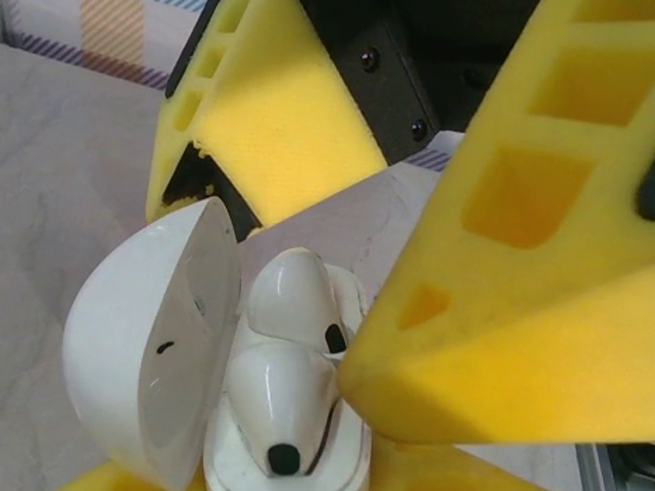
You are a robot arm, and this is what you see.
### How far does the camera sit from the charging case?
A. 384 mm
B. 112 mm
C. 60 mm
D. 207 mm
C

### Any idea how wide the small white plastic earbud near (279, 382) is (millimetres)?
12 mm

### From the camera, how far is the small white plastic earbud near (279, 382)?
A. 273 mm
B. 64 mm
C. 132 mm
B

